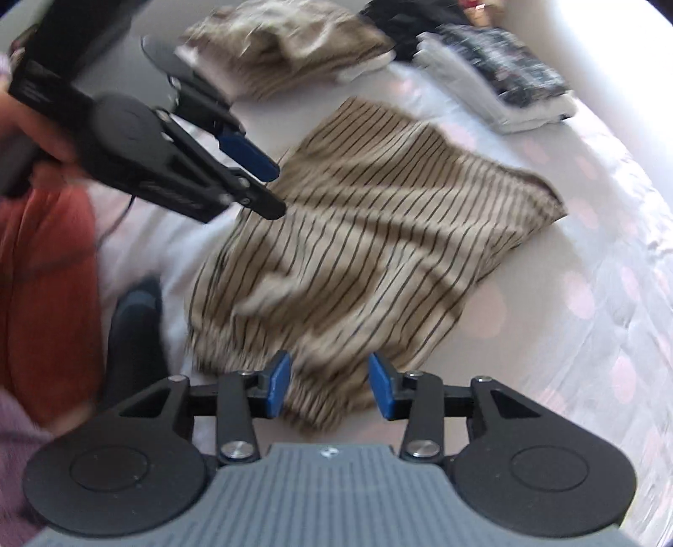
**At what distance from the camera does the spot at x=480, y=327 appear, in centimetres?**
30.1 centimetres.

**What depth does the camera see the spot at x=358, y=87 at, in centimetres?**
46.7 centimetres.

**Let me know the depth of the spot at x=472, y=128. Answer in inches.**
17.9 inches.

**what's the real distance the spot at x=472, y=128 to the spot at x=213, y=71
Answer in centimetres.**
45.9 centimetres.

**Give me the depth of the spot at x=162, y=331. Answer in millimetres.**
271 millimetres.

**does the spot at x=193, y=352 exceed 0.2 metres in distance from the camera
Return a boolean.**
True

